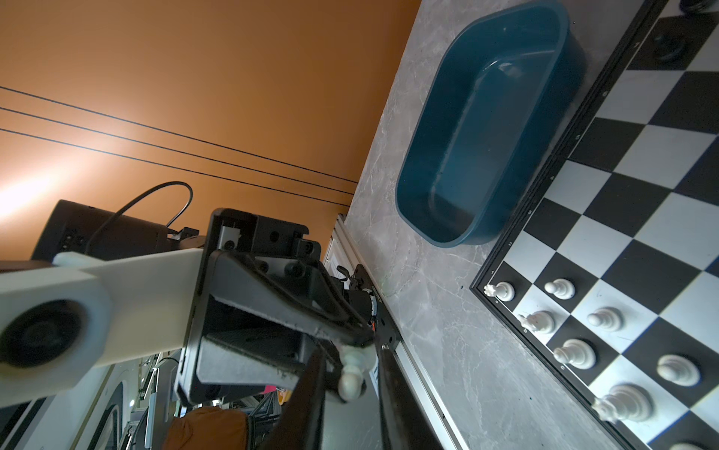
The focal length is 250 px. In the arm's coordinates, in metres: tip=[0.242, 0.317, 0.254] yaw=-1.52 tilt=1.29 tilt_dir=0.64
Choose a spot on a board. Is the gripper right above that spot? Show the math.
Board: pixel (615, 222)
Where the gripper would land: (354, 361)
Offset right in the image ≈ 0.033 m
Offset up in the image ≈ 0.085 m
Image right, in the arm's axes = (cos(yaw), sin(yaw)) = (cos(-1.52), sin(-1.52)) = (0.051, -0.999)
Image up, in the arm's axes = (-sin(yaw), cos(yaw)) = (0.999, 0.051)
Move = offset right × image right + offset up × image up = 0.033 × (0.051, -0.999) + 0.085 × (0.999, 0.051) = (0.087, -0.029) m
Goal = tip + move = (0.242, 0.317) + (0.087, -0.029) = (0.329, 0.288) m
Length of the move = √(0.087² + (-0.029)²) = 0.092 m
Lined up (within 0.02 m)? 0.092 ≥ 0.02, so no
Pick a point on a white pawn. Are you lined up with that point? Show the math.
White pawn: pixel (560, 286)
Where the gripper would land: (354, 361)
Offset right in the image ≈ -0.013 m (measured parallel to the ground, though from here the point appears right of the landing spot)
Offset up in the image ≈ 0.048 m
Image right, in the arm's axes = (cos(yaw), sin(yaw)) = (cos(-1.52), sin(-1.52)) = (0.051, -0.999)
Image up, in the arm's axes = (-sin(yaw), cos(yaw)) = (0.999, 0.051)
Move = offset right × image right + offset up × image up = -0.013 × (0.051, -0.999) + 0.048 × (0.999, 0.051) = (0.047, 0.015) m
Goal = tip + move = (0.242, 0.317) + (0.047, 0.015) = (0.289, 0.332) m
Length of the move = √(0.047² + 0.015²) = 0.049 m
Lined up (within 0.02 m)? 0.049 ≥ 0.02, so no
